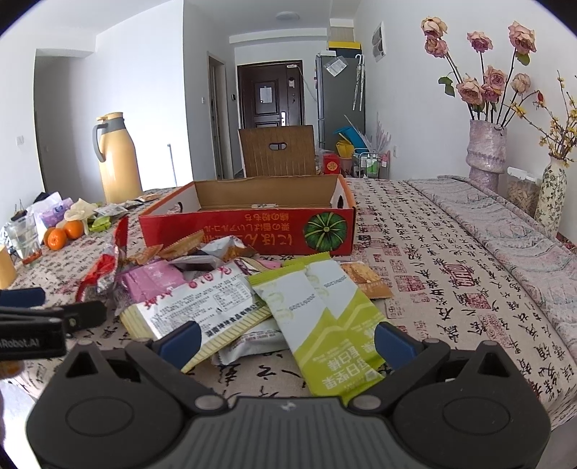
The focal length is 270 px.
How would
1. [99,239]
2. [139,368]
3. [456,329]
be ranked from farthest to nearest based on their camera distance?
1. [99,239]
2. [456,329]
3. [139,368]

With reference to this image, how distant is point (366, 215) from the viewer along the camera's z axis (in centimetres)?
50.6

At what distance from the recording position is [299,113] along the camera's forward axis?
4275 mm

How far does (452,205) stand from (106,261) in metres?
0.67

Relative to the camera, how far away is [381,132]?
2.14m

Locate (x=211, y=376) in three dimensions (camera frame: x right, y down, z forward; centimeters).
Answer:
(-6.3, 9.5, 19.8)

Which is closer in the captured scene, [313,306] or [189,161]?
[313,306]

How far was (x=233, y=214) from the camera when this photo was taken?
34.9 centimetres

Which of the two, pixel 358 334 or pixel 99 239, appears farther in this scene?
pixel 99 239

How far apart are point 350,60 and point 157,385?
338.8 centimetres

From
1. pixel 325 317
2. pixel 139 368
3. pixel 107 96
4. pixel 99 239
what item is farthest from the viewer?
pixel 107 96

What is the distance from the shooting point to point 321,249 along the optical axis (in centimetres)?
36.6

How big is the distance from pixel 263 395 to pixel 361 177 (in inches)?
85.79

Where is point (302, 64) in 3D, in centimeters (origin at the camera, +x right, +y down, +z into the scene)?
(23.0, -340.5, 376.5)

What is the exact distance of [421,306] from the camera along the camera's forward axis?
26.2 cm

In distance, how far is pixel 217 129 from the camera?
3535 millimetres

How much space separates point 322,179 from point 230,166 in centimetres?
376.5

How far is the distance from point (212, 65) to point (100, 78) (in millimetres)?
1625

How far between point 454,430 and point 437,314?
24.2cm

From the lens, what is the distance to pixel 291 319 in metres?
0.21

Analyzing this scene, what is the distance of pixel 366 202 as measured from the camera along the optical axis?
579 mm

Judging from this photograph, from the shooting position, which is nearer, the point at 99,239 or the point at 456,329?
the point at 456,329

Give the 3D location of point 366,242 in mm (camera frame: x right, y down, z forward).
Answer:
(120, -28, 404)
